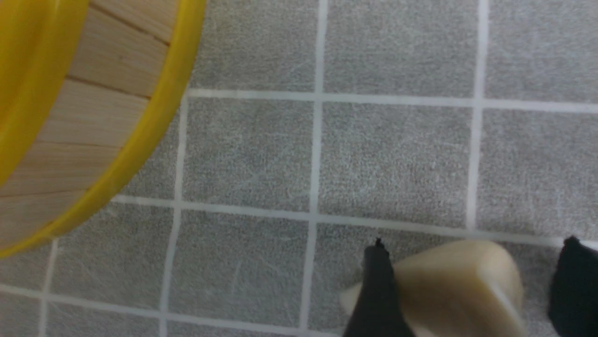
Which is the far one, the dumpling located at column 448, row 286 or pixel column 188, row 196? Answer: Pixel column 188, row 196
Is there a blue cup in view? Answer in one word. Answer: No
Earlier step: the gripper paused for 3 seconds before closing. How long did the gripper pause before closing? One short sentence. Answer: The gripper paused for 3 seconds.
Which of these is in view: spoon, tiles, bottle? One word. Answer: Tiles
How far is pixel column 224, row 252 from me, looking through this camera? Answer: 14.7 centimetres
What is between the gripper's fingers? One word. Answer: Dumpling
Depth estimate for pixel column 194, row 134, please. Answer: 14.9 centimetres
